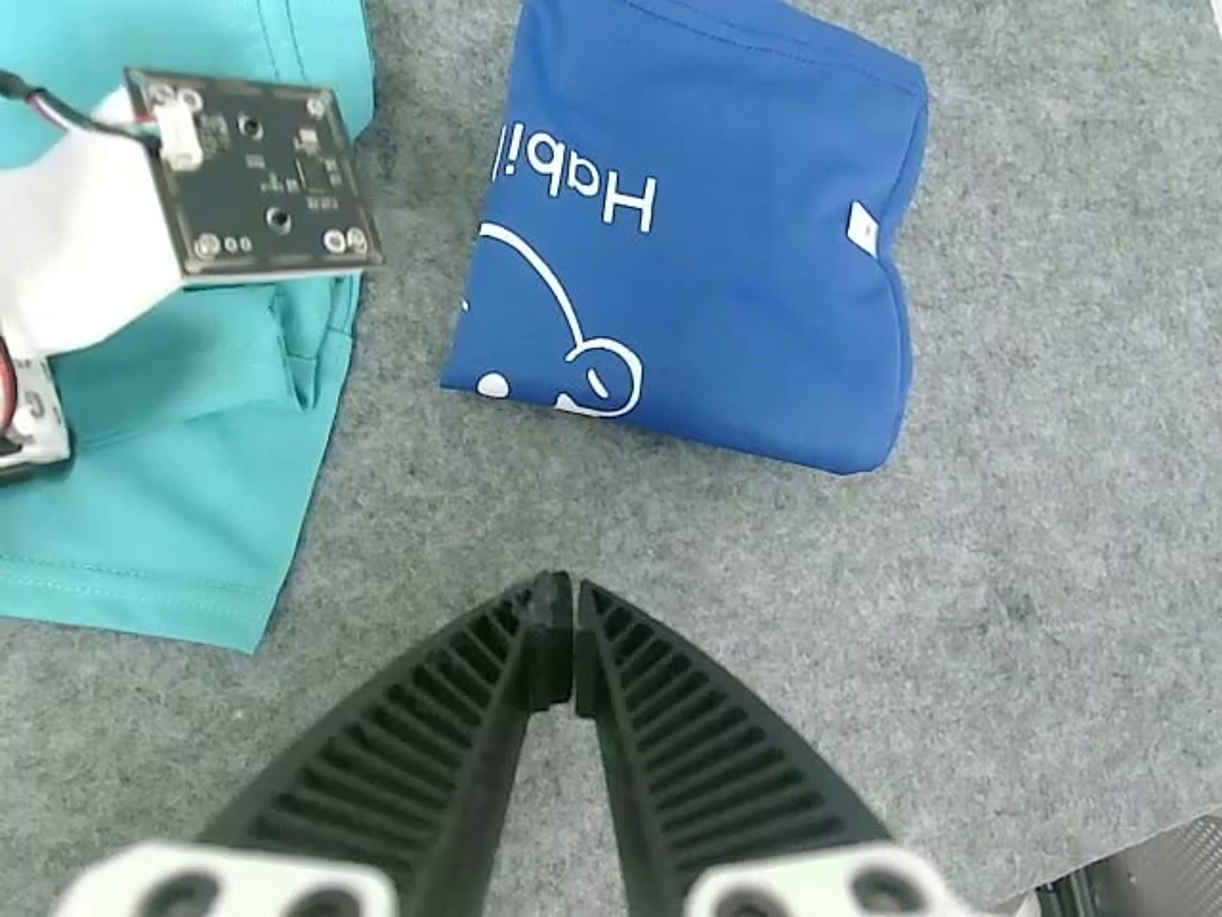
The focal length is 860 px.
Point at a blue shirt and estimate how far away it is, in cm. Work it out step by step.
Pixel: (707, 251)
Edges: (493, 169), (892, 255)
Size in pixels = √((892 - 493)² + (255 - 169)²) = 408 px
Physical size ≈ 14.3 cm
Depth = focal length × physical size / size in pixels = 860 × 14.3 / 408 = 30.1 cm
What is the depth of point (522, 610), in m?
0.128
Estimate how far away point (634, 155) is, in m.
0.296
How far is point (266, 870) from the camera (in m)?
0.072
